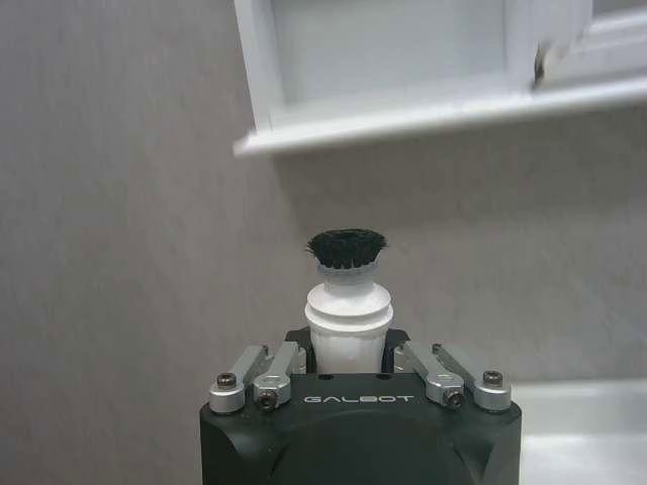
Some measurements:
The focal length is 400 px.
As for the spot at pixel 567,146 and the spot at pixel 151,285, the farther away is the spot at pixel 151,285.
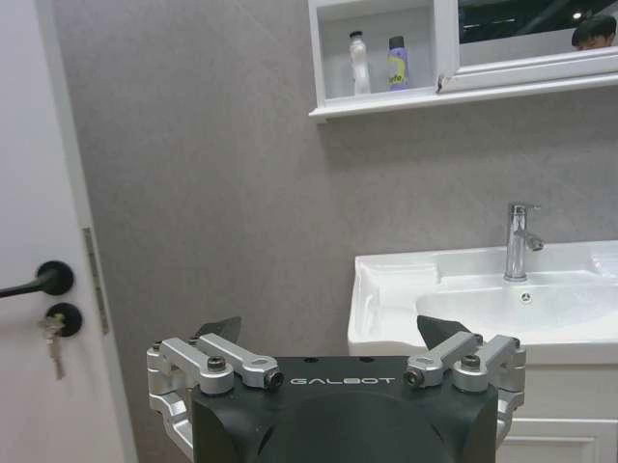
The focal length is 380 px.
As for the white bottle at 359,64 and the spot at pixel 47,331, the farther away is the white bottle at 359,64.
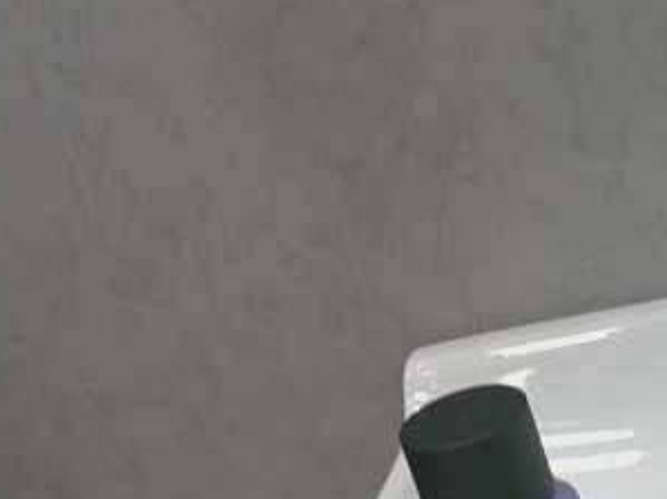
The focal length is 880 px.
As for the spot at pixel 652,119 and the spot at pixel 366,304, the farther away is the spot at pixel 366,304.
